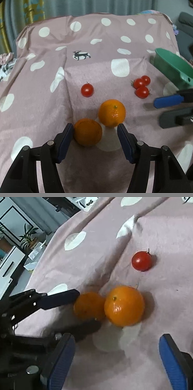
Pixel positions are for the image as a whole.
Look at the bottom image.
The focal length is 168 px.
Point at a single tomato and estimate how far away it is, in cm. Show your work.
Location: (141, 261)
Edge pixels: (132, 265), (152, 257)
Size in the image = √((152 − 132)² + (265 − 257)²) = 22 px
Physical size ≈ 3.1 cm
Distance from the camera = focal length × physical size / size in the image = 168 × 3.1 / 22 = 23.7 cm
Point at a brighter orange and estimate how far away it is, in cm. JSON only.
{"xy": [124, 305], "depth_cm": 17.9}
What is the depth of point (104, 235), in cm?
36.8
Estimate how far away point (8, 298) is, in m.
0.197
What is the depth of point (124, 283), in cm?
24.6
